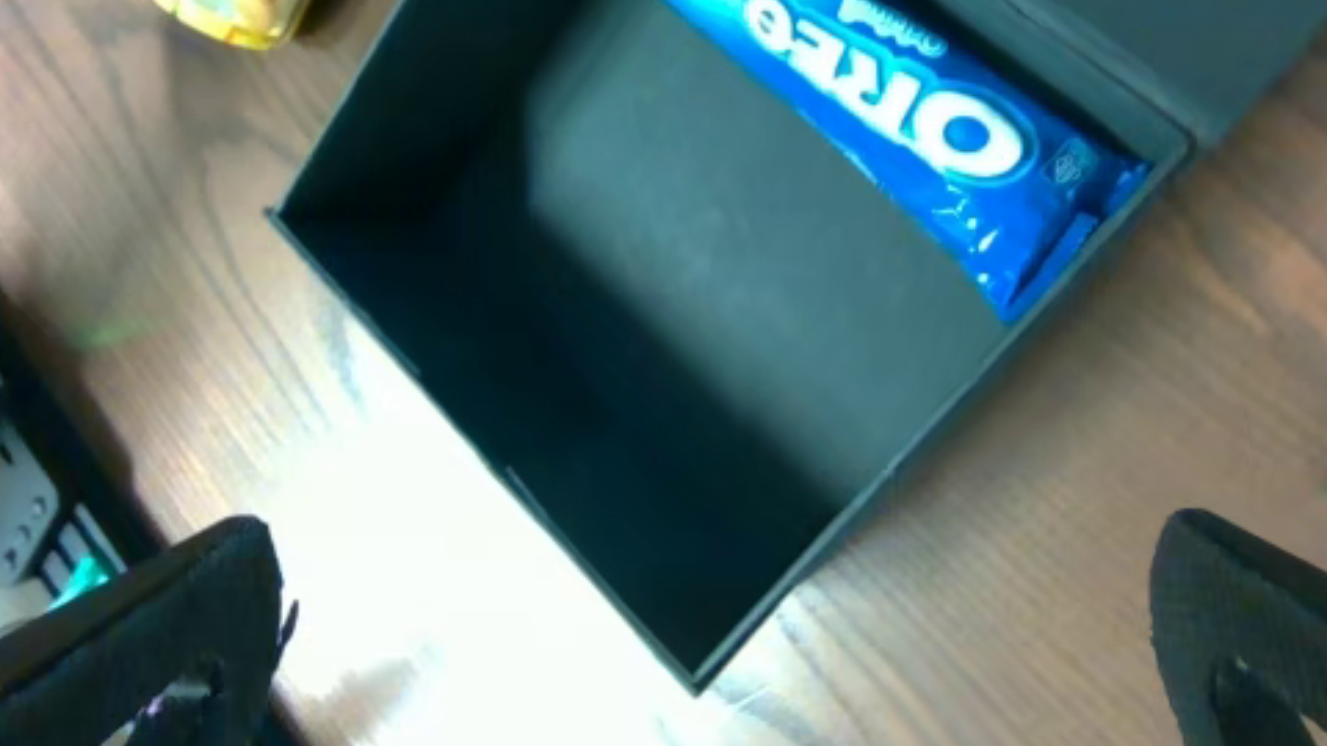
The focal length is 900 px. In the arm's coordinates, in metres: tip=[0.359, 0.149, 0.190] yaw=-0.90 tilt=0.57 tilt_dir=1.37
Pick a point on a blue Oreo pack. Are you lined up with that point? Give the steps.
Blue Oreo pack: at (1007, 186)
Where the gripper would land: (952, 369)
Error right in the picture ~ 0.019 m
Error up in the picture ~ 0.053 m
Picture right, in the arm's axes = (cos(yaw), sin(yaw)) = (cos(-0.90), sin(-0.90)) = (0.622, -0.783)
Picture up, in the arm's axes = (-sin(yaw), cos(yaw)) = (0.783, 0.622)
Move = error right * picture right + error up * picture up = 0.019 * (0.622, -0.783) + 0.053 * (0.783, 0.622) = (0.053, 0.018) m
Goal = tip + move = (0.359, 0.149) + (0.053, 0.018) = (0.412, 0.167) m
Length of the move = sqrt(0.053**2 + 0.018**2) = 0.056 m
Lined up (within 0.02 m)? 0.056 >= 0.02, so no
